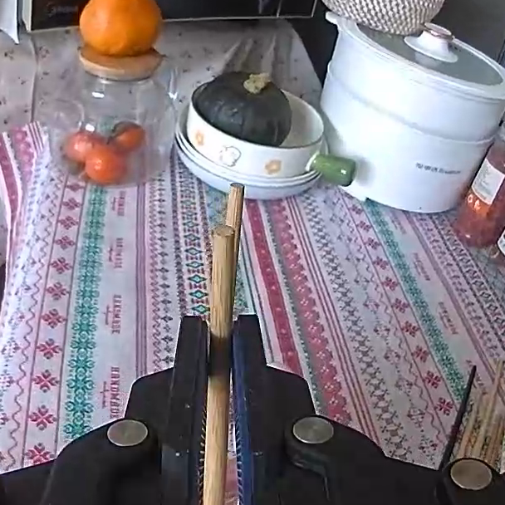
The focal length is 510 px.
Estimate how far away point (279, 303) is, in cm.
43.9
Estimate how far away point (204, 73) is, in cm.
75.5
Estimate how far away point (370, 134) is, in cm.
54.3
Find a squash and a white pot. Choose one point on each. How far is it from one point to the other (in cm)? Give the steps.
Squash: at (247, 106), depth ≈ 51.4 cm
White pot: at (413, 110), depth ≈ 50.2 cm
Gap across the image ≈ 17.4 cm
Depth gap = 51.4 - 50.2 = 1.2 cm
Total distance = √(gap across the image² + depth gap²) = √(17.4² + 1.2²) = 17.4 cm
